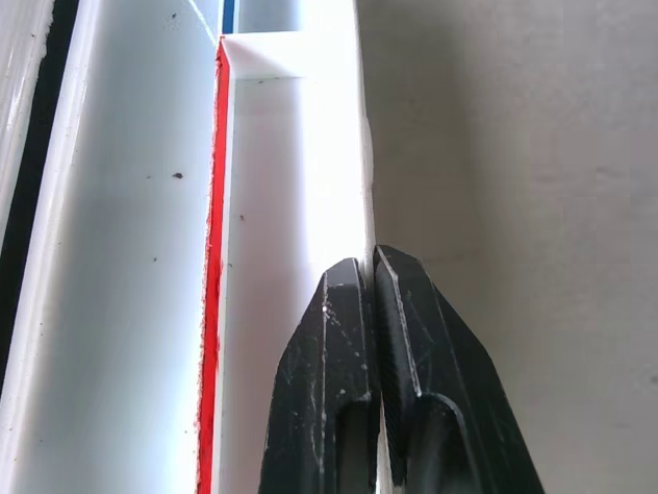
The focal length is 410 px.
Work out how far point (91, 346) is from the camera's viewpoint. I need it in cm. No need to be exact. 11
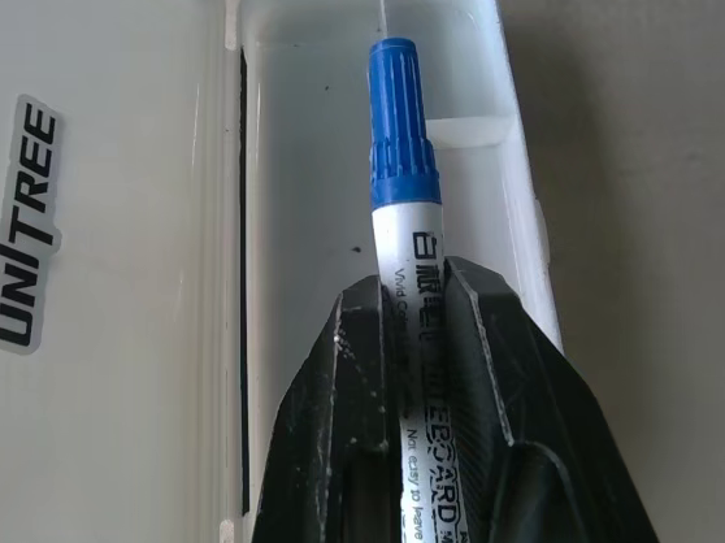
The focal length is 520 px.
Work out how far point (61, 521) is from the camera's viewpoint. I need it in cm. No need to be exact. 9
